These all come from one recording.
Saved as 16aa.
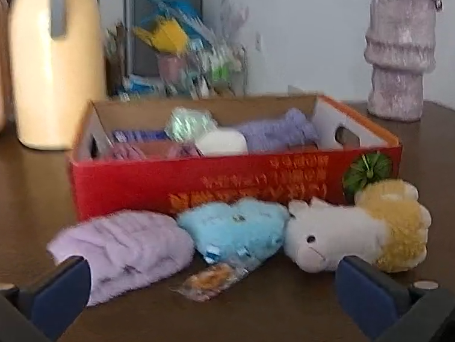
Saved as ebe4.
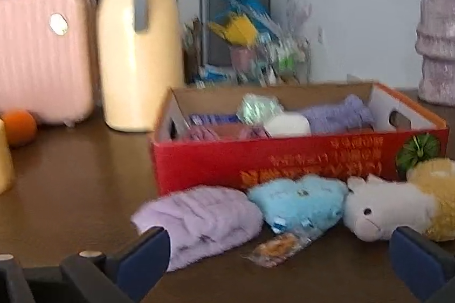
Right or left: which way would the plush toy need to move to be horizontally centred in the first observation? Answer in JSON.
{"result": "left"}
